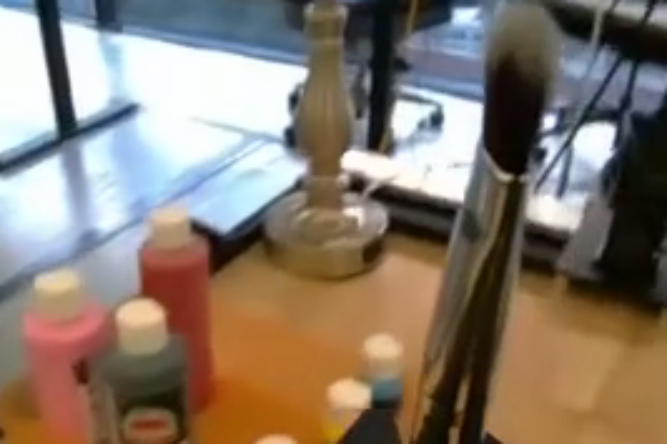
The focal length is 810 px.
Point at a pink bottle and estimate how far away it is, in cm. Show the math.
Location: (63, 322)
Opposite edges: (66, 269), (66, 440)
Apparent span = 440 - 269 = 171 px
True span ≈ 11.3 cm
Distance = focal length * true span / apparent span = 810 * 11.3 / 171 = 53.5 cm
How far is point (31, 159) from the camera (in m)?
3.092
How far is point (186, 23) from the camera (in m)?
4.088
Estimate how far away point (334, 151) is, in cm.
78.7
